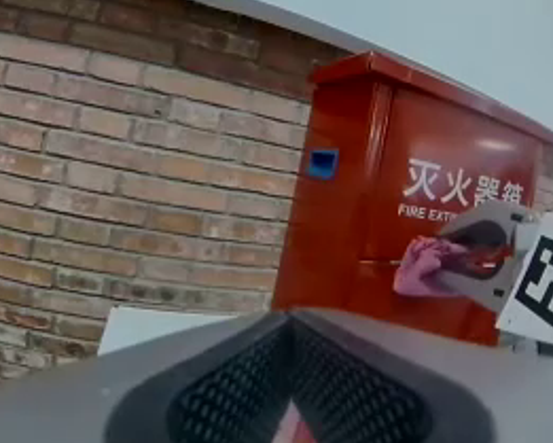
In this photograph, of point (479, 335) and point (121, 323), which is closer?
point (479, 335)

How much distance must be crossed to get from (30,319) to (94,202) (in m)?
0.332

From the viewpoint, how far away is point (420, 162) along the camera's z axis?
1.094ft

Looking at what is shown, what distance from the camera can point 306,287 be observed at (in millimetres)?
426

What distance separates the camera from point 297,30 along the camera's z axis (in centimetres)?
60.0

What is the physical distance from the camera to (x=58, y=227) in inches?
24.59

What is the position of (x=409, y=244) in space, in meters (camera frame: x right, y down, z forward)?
(0.143, 0.028, 0.334)

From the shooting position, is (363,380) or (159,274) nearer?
(363,380)

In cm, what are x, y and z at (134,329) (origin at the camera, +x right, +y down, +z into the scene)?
(-29.0, 23.0, 64.0)

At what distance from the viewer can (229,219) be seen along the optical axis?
0.733 m

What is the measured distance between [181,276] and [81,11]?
24.59 inches

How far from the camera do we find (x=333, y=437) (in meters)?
0.095

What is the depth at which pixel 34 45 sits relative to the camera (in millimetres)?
509

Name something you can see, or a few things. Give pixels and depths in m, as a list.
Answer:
- cloth (426, 268): 0.313 m
- box (384, 213): 0.336 m

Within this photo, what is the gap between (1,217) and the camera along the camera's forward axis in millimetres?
580

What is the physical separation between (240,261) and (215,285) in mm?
82

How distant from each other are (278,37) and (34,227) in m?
0.694

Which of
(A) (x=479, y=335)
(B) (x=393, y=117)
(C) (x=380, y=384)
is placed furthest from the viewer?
(A) (x=479, y=335)
